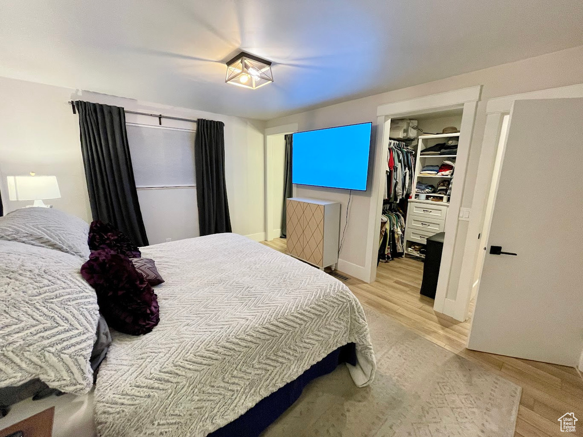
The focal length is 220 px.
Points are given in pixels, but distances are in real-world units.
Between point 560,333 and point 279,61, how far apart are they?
3.01 m

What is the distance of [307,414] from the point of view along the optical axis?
1.38 meters

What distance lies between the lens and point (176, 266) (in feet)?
5.85

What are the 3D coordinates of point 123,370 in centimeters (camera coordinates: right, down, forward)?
(-65, 59, 87)

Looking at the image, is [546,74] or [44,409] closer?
[44,409]

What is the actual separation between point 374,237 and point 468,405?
5.60 ft

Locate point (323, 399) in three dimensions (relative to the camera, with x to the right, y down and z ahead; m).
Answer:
(0.21, 1.19, 1.48)

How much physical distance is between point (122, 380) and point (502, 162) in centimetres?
250

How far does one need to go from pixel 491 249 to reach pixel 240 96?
2.92m

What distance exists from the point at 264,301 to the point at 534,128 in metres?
2.12

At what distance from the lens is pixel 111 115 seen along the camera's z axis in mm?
2721

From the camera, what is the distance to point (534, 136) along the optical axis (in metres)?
1.53

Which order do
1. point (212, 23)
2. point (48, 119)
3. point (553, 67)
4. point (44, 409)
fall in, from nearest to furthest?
point (44, 409) < point (212, 23) < point (553, 67) < point (48, 119)

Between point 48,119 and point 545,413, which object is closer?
point 545,413

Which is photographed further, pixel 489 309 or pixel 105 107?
pixel 105 107

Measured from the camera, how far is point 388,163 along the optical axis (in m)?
3.27

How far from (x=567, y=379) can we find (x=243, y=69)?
3.33 metres

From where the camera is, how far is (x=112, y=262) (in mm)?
1051

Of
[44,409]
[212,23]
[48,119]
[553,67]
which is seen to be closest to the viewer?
[44,409]

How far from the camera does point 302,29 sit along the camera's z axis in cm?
138

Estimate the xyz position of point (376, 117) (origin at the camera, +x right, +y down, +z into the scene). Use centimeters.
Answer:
(100, -118, 263)

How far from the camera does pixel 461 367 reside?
67.7 inches

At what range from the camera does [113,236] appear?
5.48ft
